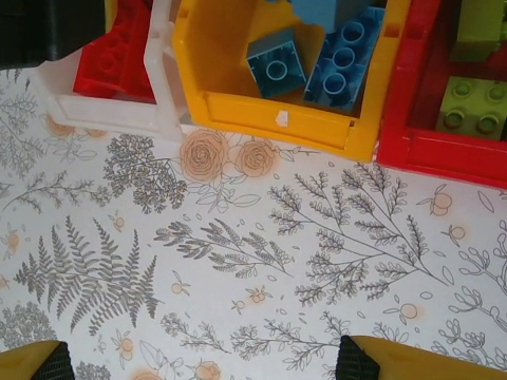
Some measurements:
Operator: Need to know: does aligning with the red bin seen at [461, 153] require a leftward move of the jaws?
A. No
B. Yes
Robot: A
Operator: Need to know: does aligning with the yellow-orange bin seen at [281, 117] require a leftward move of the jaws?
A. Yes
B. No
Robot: B
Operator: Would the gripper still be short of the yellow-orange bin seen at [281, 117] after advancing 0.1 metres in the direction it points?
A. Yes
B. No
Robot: A
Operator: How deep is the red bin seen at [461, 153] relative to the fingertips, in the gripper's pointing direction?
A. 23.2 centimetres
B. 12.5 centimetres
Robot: B
